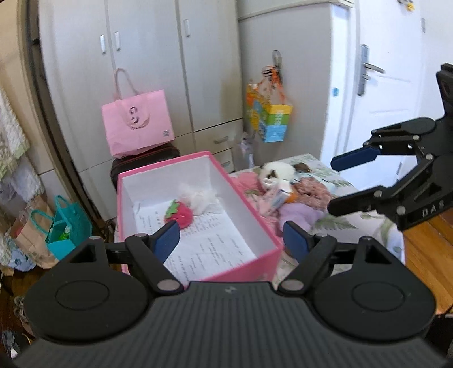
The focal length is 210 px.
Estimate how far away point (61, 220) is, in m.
0.813
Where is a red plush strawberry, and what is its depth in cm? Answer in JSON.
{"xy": [178, 211], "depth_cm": 40.6}
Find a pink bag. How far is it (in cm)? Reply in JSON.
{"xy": [137, 123], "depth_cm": 88.5}
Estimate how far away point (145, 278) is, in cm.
6.2
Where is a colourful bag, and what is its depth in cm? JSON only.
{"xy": [271, 110], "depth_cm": 84.9}
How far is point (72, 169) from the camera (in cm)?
94.0
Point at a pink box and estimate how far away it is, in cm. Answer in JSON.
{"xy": [147, 188], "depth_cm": 44.1}
